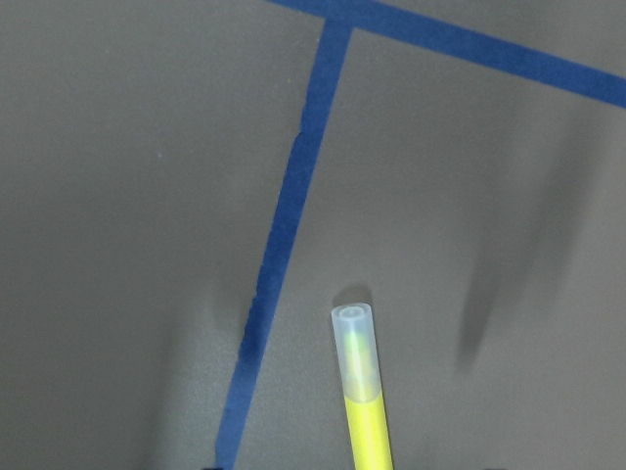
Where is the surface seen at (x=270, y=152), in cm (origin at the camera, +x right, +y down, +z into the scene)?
(-1.6, -3.0, 16.9)

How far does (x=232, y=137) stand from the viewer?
0.168 m

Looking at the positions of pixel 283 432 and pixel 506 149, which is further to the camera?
pixel 283 432

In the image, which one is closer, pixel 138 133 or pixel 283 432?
pixel 138 133

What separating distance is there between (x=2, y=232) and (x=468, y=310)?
0.611 feet

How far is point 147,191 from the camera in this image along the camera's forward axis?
0.171 m

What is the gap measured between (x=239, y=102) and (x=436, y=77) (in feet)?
0.240

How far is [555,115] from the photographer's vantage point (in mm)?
170

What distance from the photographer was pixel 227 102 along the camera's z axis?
165mm

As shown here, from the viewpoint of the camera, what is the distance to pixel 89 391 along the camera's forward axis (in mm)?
189

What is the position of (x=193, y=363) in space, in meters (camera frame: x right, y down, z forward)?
(-0.050, 0.054, 0.187)

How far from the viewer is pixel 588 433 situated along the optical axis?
203 mm

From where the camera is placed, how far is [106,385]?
18.8 centimetres

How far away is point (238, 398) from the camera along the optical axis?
192mm

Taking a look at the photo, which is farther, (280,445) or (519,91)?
(280,445)

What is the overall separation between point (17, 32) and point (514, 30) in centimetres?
17.7

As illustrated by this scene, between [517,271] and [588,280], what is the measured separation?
0.100 ft

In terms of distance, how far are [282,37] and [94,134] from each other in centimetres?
7.7

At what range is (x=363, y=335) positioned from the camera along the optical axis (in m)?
0.184

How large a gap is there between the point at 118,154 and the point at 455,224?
0.430 feet

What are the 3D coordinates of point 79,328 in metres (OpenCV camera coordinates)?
(-0.094, 0.038, 0.181)
